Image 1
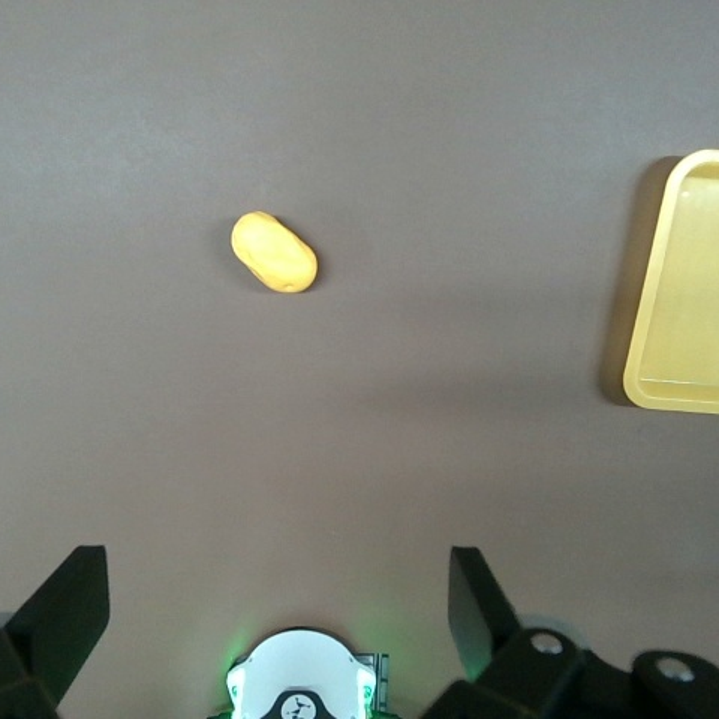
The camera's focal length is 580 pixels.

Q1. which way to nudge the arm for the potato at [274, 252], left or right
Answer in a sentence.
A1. Pretty sure it's left.

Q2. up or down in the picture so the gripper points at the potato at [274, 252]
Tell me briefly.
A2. Up, in its own frame.

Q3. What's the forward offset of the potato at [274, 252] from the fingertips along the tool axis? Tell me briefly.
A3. 38.9 cm more.

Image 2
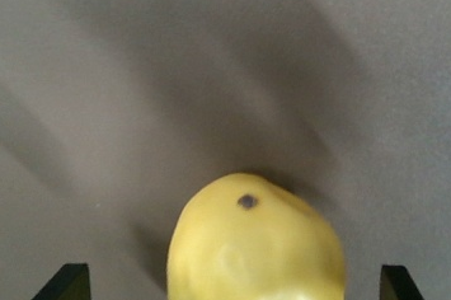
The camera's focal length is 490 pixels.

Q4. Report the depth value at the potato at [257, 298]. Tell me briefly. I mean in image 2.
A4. Maybe 12.1 cm.

